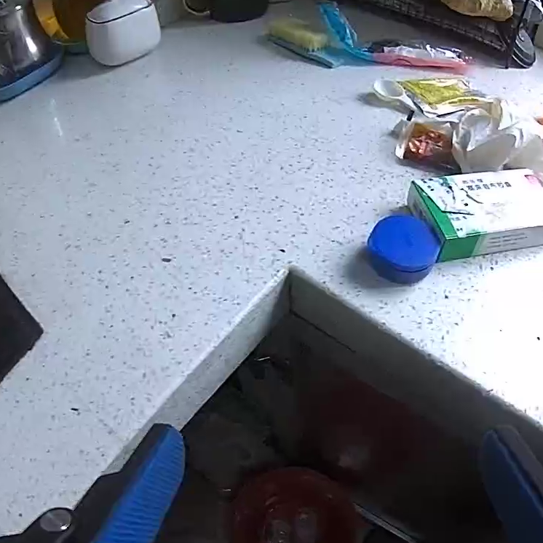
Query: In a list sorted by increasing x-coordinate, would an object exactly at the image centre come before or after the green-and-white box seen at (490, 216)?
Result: before
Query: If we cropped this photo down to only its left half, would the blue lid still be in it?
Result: no
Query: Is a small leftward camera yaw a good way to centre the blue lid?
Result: no
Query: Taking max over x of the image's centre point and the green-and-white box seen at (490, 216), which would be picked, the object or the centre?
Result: the object
